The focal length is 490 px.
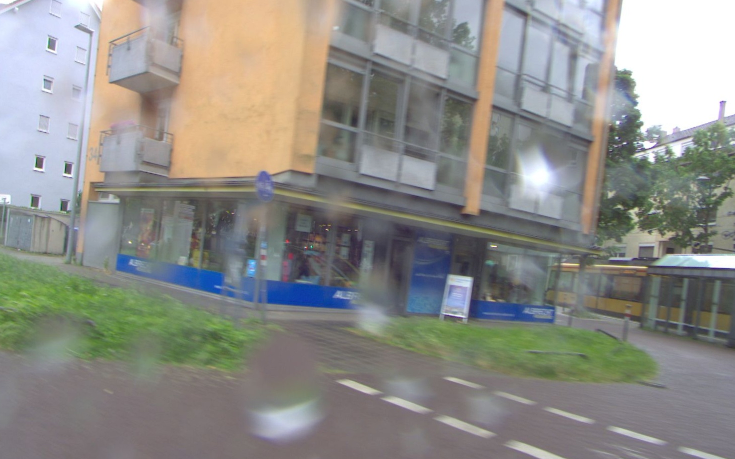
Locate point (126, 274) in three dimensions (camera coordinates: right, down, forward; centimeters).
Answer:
(-780, 137, 1547)

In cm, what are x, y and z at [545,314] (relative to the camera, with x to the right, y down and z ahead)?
(599, 279, 1690)

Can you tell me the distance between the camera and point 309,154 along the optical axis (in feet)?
35.9

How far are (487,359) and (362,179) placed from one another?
5114 mm

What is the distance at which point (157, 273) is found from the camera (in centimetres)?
1428

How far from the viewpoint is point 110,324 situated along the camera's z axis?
20.4ft

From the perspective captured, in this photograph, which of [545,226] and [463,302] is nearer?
[463,302]

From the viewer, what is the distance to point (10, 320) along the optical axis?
5.78 m

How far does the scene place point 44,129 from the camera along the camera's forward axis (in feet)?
115

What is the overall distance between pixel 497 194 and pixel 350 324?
604cm

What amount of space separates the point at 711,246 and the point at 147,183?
3969 cm

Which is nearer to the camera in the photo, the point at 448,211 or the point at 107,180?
the point at 448,211

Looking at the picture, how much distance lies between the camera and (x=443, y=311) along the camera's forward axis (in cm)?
1486

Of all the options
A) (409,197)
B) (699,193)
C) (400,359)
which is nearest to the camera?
(400,359)

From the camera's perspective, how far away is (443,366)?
27.1 feet

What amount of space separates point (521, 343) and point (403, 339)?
2424mm

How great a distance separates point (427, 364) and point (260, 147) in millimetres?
6830

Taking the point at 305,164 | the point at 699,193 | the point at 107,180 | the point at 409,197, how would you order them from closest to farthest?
the point at 305,164
the point at 409,197
the point at 107,180
the point at 699,193

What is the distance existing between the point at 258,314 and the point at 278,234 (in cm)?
205

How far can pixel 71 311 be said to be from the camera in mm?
6907

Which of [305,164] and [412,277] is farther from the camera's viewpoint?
[412,277]

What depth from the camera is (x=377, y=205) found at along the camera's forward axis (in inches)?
464

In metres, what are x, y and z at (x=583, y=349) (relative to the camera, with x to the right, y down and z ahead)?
(4.47, 2.41, 10.35)
